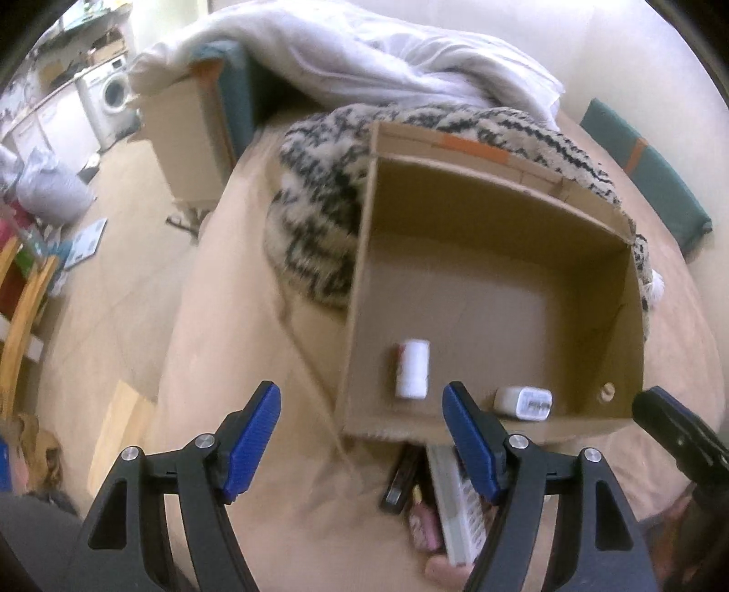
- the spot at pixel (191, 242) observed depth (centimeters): 87.5
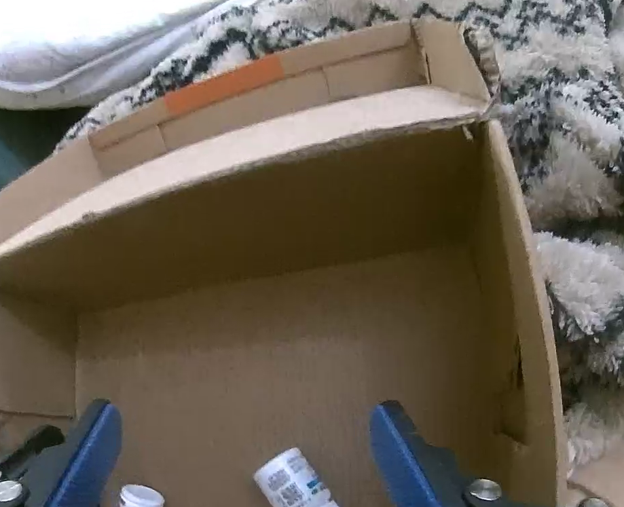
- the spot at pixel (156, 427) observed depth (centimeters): 22.6
